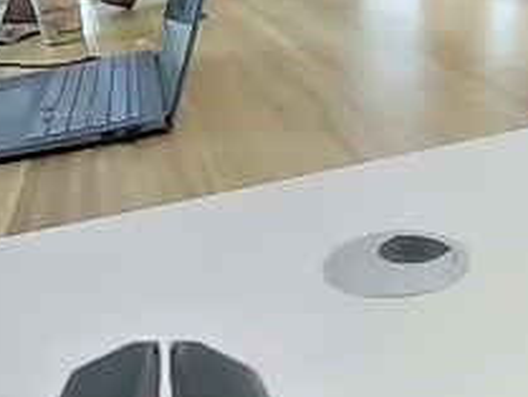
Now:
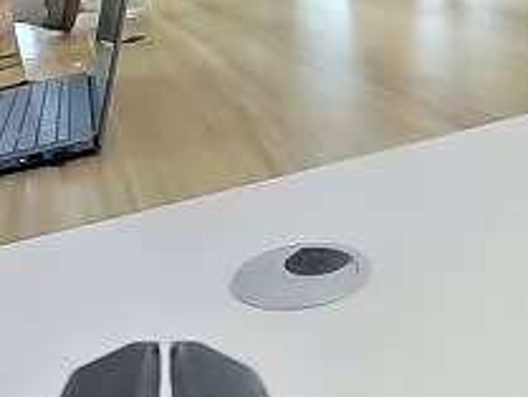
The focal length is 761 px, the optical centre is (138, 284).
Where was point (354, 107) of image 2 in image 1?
[433, 94]
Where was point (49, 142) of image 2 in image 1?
[121, 120]
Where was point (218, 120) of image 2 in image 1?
[293, 103]
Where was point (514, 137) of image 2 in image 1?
out of view
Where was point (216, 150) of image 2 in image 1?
[292, 133]
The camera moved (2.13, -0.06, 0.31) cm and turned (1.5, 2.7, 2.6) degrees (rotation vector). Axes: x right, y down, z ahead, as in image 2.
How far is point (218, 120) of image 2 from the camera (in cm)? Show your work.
In image 1: (293, 103)
Lens distortion: small
With the camera's turn undone = (293, 103) rotated by (-1.5, -2.7, -2.6) degrees = (247, 119)
Parallax in x = 247 - 218 = 29 px
Pixels from centre = 247 - 138 = 109 px
Depth = (focal length * move right - pixels from centre * move ahead) / parallax = (761 * 2.13 - 109 * 0.31) / 29 = (1620.93 - 33.79) / 29 = 1587.14 / 29 = 54.7 cm
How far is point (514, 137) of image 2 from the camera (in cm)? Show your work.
In image 1: out of view, so can't triangulate
Depth ~ 38.9 cm
